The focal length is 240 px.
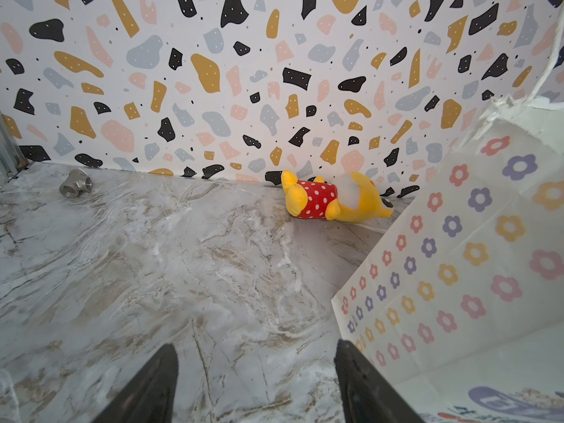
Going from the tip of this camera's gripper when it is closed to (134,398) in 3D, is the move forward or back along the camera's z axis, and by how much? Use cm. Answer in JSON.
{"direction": "back", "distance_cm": 3.1}

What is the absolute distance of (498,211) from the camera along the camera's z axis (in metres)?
0.163

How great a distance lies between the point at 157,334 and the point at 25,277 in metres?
0.184

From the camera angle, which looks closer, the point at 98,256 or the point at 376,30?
the point at 98,256

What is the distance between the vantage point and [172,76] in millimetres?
401

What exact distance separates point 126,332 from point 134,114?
36.0 cm

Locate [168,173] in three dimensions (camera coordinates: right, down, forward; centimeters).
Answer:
(-25.4, -7.7, 50.2)

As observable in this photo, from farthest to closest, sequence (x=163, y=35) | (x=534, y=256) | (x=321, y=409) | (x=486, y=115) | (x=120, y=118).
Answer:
(x=120, y=118), (x=163, y=35), (x=321, y=409), (x=486, y=115), (x=534, y=256)

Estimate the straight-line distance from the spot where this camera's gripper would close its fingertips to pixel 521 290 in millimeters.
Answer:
155

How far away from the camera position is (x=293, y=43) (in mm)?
413

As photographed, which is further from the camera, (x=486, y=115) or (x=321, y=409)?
(x=321, y=409)

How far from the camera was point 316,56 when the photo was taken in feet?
1.420

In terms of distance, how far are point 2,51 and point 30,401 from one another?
0.465 meters

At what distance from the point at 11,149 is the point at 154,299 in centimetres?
42.1

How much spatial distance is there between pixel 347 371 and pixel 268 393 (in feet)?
0.689

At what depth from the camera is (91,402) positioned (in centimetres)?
19.5

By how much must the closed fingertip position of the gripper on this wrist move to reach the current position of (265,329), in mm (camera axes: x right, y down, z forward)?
(-11, 84, 200)

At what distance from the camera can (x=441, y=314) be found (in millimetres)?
187

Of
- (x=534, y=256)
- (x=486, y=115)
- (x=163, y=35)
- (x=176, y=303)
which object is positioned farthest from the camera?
(x=163, y=35)

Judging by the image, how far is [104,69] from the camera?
14.70 inches

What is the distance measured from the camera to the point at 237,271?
34.3cm

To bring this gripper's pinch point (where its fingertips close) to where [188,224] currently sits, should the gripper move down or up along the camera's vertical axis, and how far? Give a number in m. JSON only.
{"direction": "up", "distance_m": 0.033}

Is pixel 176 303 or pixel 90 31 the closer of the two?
pixel 176 303

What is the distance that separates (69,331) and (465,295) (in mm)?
370

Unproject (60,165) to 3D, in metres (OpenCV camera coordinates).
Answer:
(-0.429, -0.083, 0.417)

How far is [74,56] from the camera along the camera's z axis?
13.93 inches

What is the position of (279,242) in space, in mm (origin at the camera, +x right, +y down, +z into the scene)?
(-8, 51, 407)
